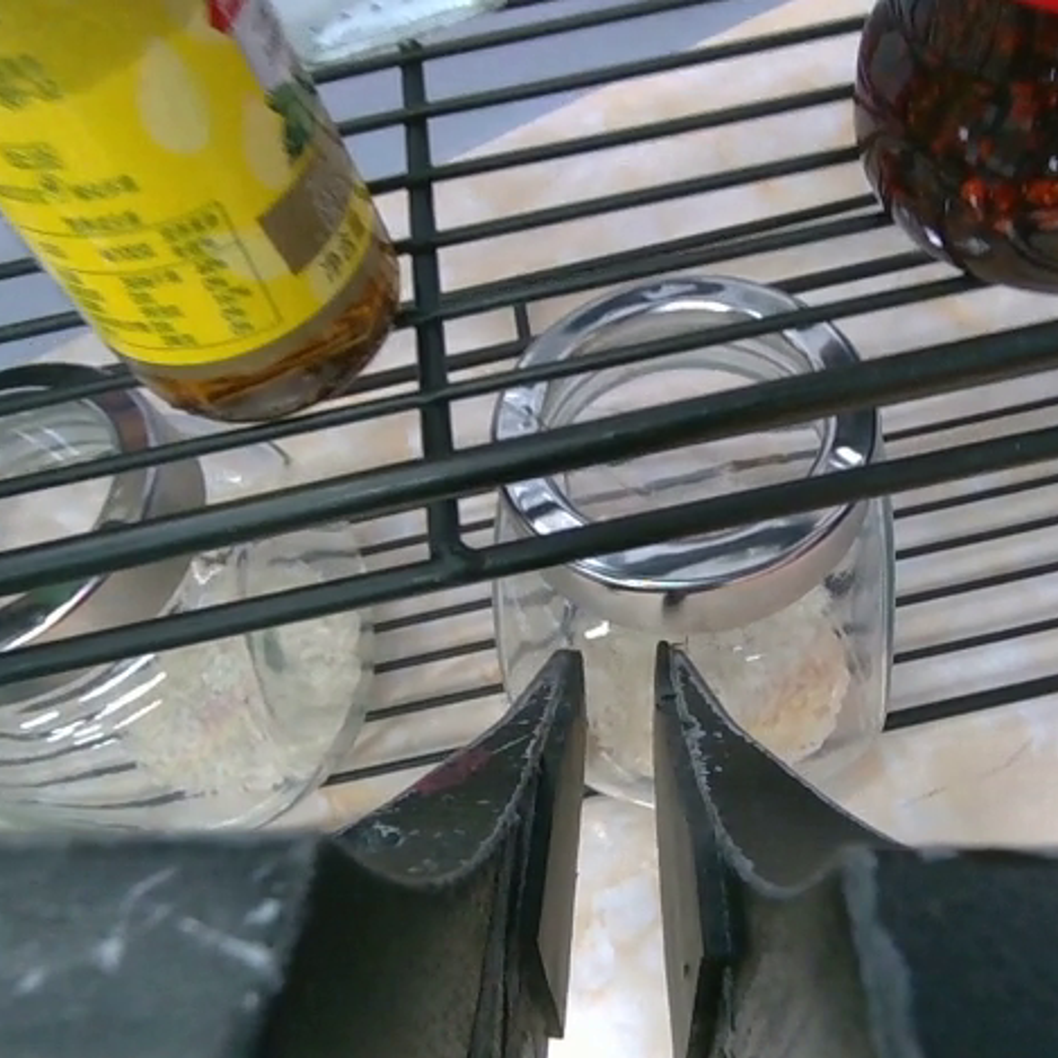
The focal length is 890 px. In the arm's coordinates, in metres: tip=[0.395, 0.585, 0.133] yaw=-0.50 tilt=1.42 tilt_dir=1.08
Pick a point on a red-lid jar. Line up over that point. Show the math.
Red-lid jar: pixel (1056, 145)
Where the gripper would land: (620, 668)
Gap right in the image ≈ 0.062 m
Gap up in the image ≈ 0.039 m
Image right, in the arm's axes = (cos(yaw), sin(yaw)) = (cos(-0.50), sin(-0.50)) = (0.878, -0.479)
Image up, in the arm's axes = (-sin(yaw), cos(yaw)) = (0.479, 0.878)
Move = gap right * image right + gap up * image up = 0.062 * (0.878, -0.479) + 0.039 * (0.479, 0.878) = (0.073, 0.005) m
Goal = tip + move = (0.395, 0.585) + (0.073, 0.005) = (0.468, 0.590) m
Distance to move = sqrt(0.073^2 + 0.005^2) = 0.073 m
Lined up before moving (within 0.02 m)? 0.073 >= 0.02, so no
